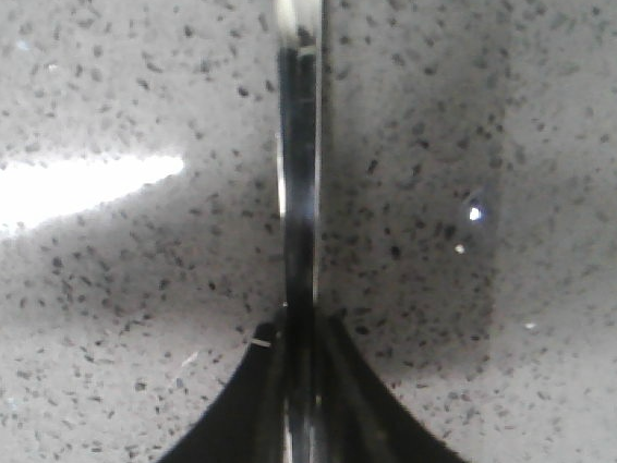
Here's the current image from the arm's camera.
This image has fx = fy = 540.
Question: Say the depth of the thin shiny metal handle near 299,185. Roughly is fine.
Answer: 11cm

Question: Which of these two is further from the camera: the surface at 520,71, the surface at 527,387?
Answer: the surface at 527,387

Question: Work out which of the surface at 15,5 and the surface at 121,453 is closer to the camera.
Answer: the surface at 15,5

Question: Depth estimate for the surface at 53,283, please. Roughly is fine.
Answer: 11cm

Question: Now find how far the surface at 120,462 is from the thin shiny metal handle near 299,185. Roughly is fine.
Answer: 8cm

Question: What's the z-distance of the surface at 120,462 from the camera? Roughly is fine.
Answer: 13cm

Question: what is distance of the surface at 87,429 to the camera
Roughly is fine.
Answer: 13cm

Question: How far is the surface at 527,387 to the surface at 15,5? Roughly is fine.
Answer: 14cm

